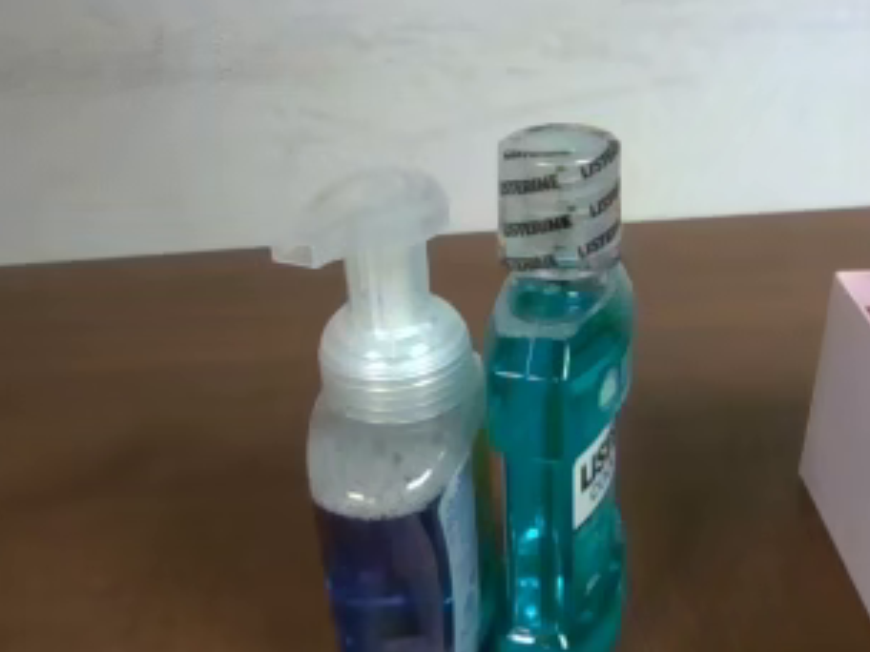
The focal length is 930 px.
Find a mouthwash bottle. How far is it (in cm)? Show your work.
Pixel: (562, 330)
Endpoints: (490, 411), (616, 416)
Span in pixels = √((616 − 490)² + (416 − 411)²) = 126 px
Physical span ≈ 3.5 cm
Depth = focal length × physical span ÷ span in pixels = 930 × 3.5 ÷ 126 = 25.8 cm
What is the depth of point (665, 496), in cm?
37.9
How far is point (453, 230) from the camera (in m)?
0.630
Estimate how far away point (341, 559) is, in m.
0.253
